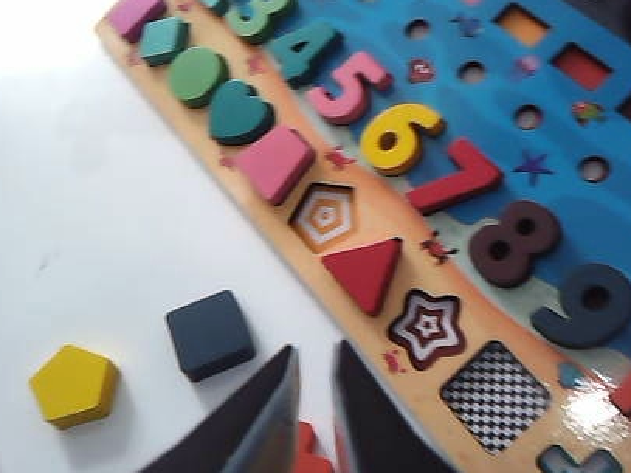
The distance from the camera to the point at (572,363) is 27.1 centimeters.
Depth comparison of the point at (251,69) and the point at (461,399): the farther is the point at (251,69).
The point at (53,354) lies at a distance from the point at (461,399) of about 18.8 centimeters.
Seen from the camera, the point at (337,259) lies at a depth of 31.6 centimeters.
